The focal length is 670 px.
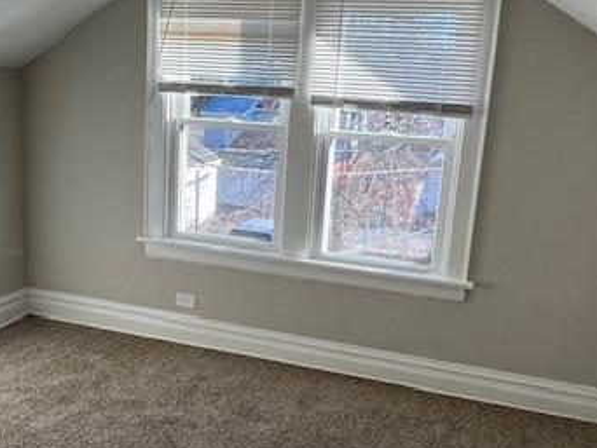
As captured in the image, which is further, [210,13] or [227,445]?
[210,13]

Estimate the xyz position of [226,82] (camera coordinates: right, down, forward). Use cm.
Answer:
(-38, -73, 347)

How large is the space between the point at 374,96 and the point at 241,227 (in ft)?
3.35

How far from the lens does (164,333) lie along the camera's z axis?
381 cm

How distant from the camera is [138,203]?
3.75 meters

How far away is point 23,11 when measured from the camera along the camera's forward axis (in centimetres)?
314

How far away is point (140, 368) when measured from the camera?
11.2 feet

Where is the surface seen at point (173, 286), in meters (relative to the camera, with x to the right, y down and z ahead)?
(-0.71, 0.36, 3.76)

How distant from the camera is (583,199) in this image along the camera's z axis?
9.96ft

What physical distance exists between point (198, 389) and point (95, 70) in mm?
1828

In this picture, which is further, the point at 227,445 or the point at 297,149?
the point at 297,149

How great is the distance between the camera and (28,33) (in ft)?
11.2

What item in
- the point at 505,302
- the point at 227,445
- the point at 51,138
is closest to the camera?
the point at 227,445

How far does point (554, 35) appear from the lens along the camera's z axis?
9.73ft

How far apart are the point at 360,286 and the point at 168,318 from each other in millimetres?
1148

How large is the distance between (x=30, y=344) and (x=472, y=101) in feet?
8.65

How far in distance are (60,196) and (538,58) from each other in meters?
2.67

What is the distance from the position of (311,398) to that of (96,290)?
1521mm

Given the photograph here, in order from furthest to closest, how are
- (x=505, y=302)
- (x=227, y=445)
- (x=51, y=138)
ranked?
(x=51, y=138), (x=505, y=302), (x=227, y=445)

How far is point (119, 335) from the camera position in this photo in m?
3.83

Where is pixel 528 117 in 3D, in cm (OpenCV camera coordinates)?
(102, -47, 306)

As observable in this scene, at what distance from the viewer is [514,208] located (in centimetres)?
314

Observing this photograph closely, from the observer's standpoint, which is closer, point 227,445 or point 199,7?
point 227,445
